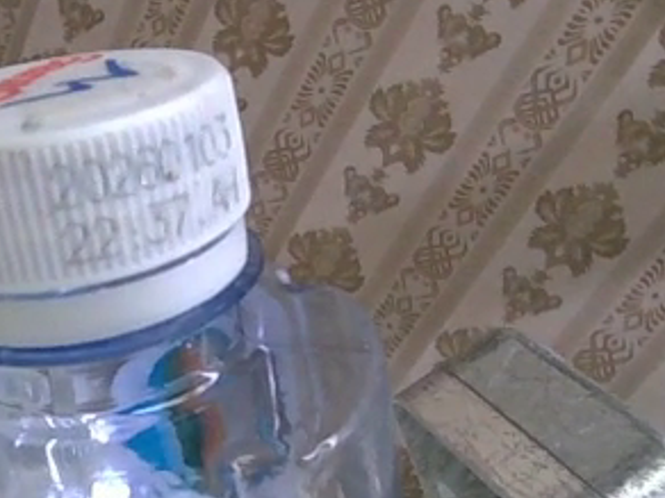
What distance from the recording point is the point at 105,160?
73 millimetres

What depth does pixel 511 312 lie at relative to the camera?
69.1 centimetres

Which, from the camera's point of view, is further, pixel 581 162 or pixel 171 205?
pixel 581 162

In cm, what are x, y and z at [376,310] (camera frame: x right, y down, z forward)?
(3.4, 5.0, 72.1)

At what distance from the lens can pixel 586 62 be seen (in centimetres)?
62.6

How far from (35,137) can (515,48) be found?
1.955ft

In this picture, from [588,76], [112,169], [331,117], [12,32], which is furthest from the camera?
[12,32]

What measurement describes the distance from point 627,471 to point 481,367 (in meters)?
0.028

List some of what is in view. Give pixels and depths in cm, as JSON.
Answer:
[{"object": "white screw cap", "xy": [67, 201], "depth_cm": 7.3}]

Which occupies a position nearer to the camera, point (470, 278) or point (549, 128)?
point (549, 128)

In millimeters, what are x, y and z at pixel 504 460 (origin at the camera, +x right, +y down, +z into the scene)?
(23, 29, 125)

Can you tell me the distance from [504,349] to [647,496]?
0.032 meters

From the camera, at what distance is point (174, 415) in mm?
79

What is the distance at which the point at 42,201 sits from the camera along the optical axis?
0.073 m

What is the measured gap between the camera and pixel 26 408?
79 mm

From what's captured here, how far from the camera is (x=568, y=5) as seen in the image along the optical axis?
2.029 ft

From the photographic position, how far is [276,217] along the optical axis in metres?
0.722

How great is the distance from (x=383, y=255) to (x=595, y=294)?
0.156m
